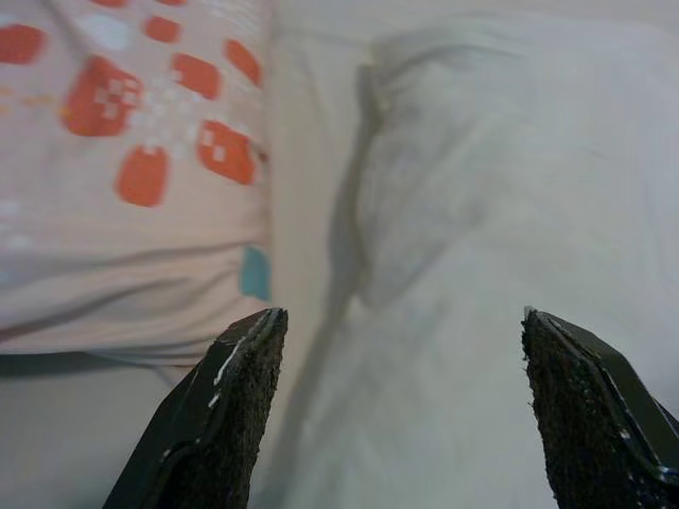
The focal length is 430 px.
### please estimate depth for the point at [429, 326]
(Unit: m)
0.274

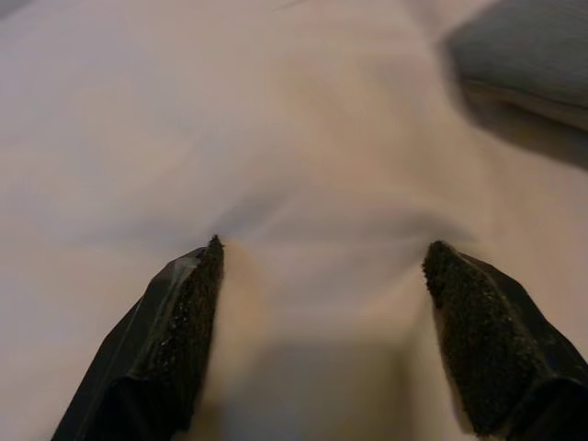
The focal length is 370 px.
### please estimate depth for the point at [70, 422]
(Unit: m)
0.063

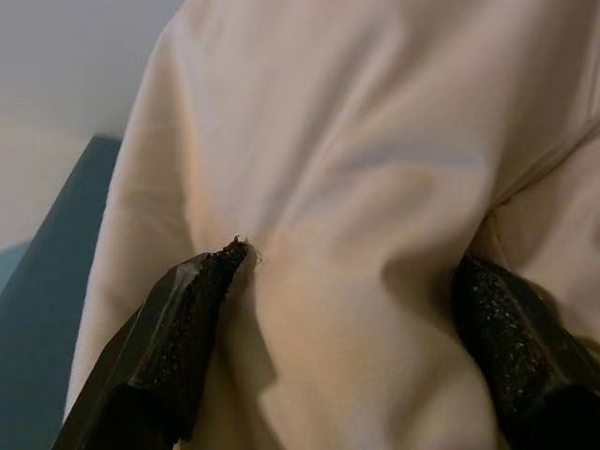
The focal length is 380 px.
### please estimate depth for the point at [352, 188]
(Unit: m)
0.088

